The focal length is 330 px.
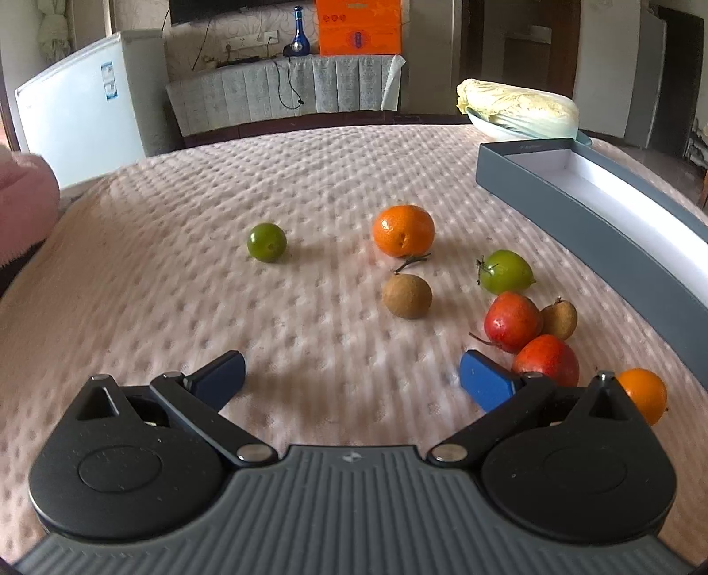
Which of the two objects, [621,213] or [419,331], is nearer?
[419,331]

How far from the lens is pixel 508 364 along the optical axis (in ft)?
0.51

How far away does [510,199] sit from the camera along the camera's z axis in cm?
27.0

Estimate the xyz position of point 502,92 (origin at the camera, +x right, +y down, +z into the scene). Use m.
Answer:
(0.222, -0.275, 0.398)

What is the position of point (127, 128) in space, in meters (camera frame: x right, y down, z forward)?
(-1.119, -0.739, 1.229)

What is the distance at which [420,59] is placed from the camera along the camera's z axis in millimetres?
1722

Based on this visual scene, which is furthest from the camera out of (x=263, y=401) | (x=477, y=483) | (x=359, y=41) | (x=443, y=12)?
(x=443, y=12)

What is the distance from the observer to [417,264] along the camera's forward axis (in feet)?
0.71

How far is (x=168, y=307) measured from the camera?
193mm

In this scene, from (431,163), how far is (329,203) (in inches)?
5.60

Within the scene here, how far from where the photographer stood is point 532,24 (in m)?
2.35

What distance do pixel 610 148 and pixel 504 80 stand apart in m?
3.25

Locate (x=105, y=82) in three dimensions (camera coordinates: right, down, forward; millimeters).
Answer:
(-1189, -937, 1035)

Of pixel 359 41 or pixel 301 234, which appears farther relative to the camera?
pixel 359 41

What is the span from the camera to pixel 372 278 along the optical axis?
0.686 feet

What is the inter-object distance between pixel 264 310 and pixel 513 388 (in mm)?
143

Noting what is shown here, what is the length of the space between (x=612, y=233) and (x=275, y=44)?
6.832ft

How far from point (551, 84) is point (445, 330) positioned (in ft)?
9.72

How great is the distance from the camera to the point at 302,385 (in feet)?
0.50

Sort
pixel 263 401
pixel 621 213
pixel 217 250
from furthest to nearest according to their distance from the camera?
pixel 621 213, pixel 217 250, pixel 263 401

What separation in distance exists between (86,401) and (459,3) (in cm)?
236.1

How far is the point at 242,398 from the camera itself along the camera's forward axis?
14.6 cm

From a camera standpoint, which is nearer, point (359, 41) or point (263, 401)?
point (263, 401)
